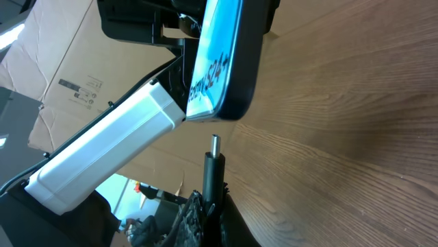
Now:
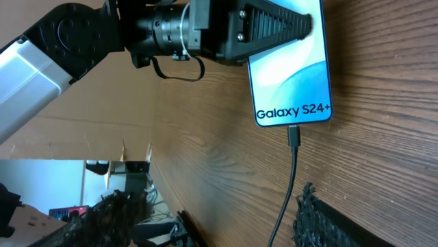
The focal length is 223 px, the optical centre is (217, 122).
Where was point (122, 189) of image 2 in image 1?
[153, 214]
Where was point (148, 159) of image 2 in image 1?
hidden
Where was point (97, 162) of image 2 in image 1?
[149, 186]
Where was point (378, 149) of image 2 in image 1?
out of view
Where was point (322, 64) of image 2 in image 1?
out of view
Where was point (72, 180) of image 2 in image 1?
[114, 190]
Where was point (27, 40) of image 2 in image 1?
moved
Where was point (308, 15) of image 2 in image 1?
out of view
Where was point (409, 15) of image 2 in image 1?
out of view
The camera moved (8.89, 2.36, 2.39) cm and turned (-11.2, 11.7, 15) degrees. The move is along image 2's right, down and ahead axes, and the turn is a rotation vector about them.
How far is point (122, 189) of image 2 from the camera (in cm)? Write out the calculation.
Match in image 1: (153, 214)
Lens distortion: small
With the camera's turn undone = (153, 214) rotated by (11.2, -11.7, -15) degrees = (128, 190)
Shift in x = 128 - 122 = 6 px, too small to triangulate
Depth by eye: about 350.9 cm
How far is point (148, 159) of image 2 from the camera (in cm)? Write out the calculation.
Match in image 1: hidden, so can't triangulate
Depth by eye: about 93.4 cm
